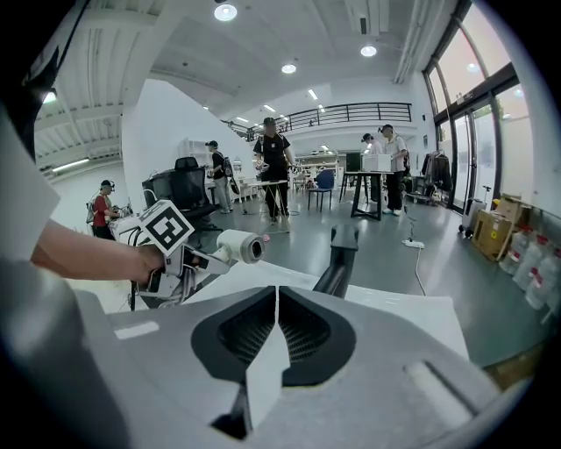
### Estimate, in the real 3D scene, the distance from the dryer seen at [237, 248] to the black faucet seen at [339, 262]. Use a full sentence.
The distance separating the dryer seen at [237, 248] and the black faucet seen at [339, 262] is roughly 208 mm.

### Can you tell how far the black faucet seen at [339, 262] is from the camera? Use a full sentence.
The distance from the camera to the black faucet seen at [339, 262] comes out to 186 mm.

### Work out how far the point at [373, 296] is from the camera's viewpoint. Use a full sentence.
The point at [373, 296] appears at a camera distance of 225 mm.

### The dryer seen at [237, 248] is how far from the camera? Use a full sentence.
The depth of the dryer seen at [237, 248] is 284 mm.

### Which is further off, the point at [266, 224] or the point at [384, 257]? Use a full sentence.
Measured from the camera, the farther of the point at [266, 224] and the point at [384, 257] is the point at [266, 224].

